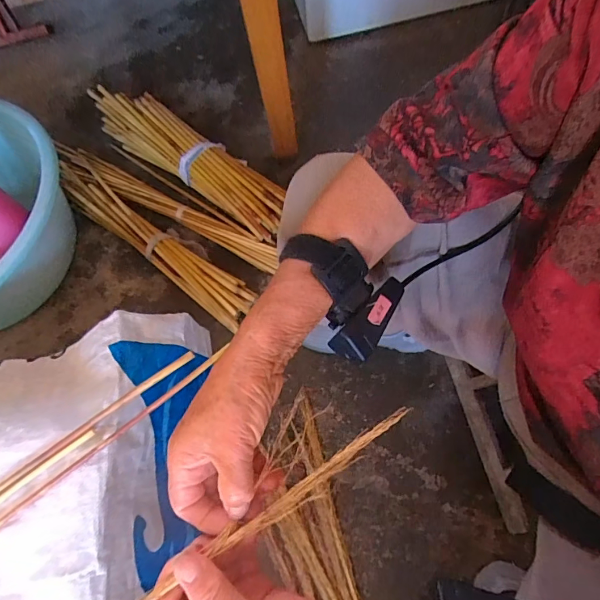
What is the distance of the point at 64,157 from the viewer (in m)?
0.910

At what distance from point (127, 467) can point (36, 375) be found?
0.578ft

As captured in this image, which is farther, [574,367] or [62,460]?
[62,460]

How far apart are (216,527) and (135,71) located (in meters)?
1.028

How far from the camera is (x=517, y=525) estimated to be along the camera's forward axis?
0.611 metres

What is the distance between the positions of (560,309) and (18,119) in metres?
0.910

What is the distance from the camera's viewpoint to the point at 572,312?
0.255m

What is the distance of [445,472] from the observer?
2.143 feet

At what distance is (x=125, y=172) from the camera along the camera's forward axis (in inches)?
34.75

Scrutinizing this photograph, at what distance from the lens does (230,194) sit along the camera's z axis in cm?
80.2

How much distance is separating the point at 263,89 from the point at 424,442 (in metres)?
0.656

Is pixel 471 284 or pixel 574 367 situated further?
pixel 471 284

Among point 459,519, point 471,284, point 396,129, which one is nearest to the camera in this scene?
point 396,129

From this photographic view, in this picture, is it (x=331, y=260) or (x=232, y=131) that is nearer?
(x=331, y=260)

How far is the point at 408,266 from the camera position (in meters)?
0.385

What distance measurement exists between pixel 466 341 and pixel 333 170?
0.750 feet

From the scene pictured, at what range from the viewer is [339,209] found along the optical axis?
0.301m

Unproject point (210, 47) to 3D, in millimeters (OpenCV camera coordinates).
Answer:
(-213, -598, 1007)

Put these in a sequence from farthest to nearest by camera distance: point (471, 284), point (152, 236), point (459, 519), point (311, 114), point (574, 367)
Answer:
point (311, 114) → point (152, 236) → point (459, 519) → point (471, 284) → point (574, 367)

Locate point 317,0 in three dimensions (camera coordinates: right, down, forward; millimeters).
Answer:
(44, -736, 1042)

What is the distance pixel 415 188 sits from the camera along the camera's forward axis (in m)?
0.305

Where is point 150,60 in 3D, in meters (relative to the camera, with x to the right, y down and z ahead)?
(-0.348, -0.555, 0.986)

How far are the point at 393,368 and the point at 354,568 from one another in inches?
11.96
